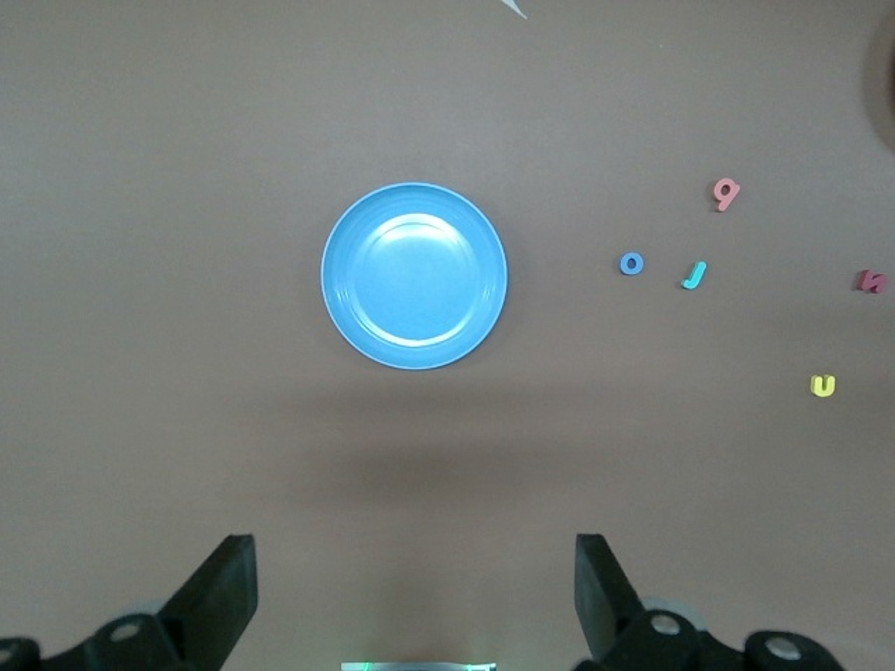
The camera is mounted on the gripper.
How far off is the blue plate from whoever took this picture? Answer: About 59.1 cm
Can the hand, opened 8 cm, get around the blue plate? Answer: Nope
